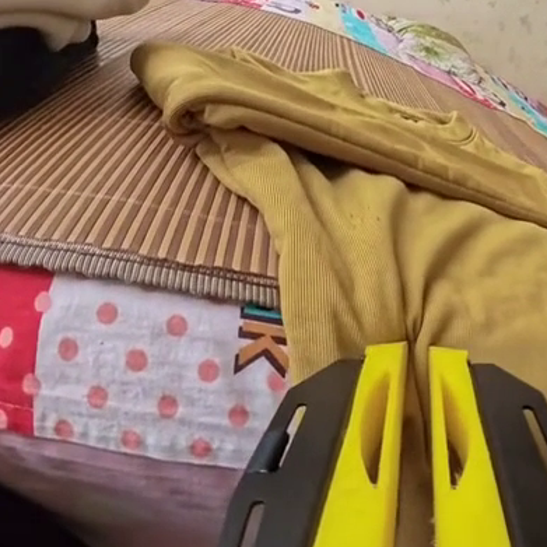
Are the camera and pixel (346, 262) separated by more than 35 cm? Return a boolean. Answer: false
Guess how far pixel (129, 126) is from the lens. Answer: 32.7 cm
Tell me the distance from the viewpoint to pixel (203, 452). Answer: 18.5 cm
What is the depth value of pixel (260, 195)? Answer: 26.1 cm
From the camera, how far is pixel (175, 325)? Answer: 20.1 cm
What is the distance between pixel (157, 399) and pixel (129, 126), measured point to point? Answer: 23.6 cm
